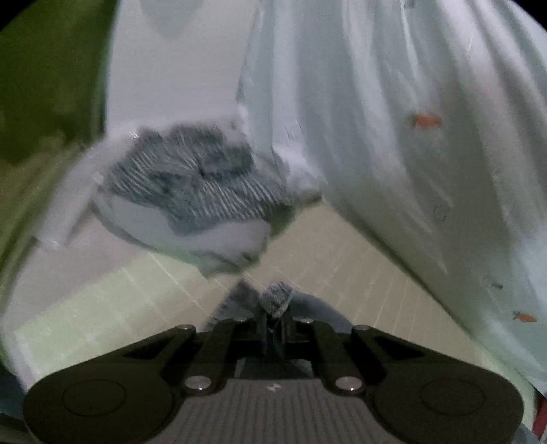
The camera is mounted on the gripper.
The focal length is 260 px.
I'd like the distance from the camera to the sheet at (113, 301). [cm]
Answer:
26 centimetres
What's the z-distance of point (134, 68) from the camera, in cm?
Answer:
34 centimetres
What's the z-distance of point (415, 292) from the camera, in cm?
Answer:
48 centimetres
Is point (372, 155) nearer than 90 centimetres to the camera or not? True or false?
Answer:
true
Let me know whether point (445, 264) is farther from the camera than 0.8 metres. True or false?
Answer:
false
